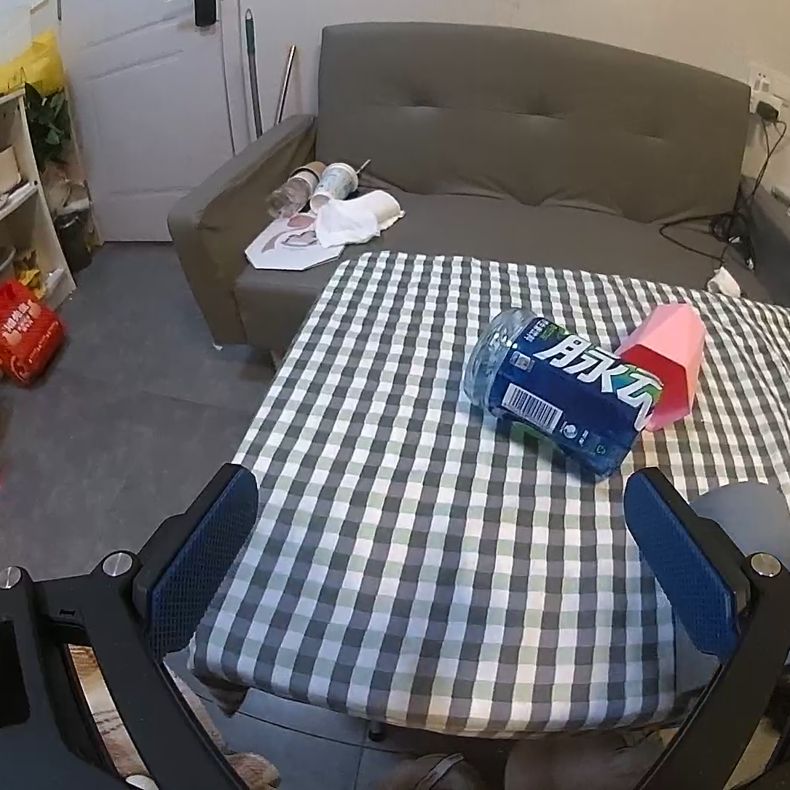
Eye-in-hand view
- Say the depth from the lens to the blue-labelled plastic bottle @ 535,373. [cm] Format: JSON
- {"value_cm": 24.8}
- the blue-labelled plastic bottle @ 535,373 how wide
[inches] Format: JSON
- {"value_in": 2.5}
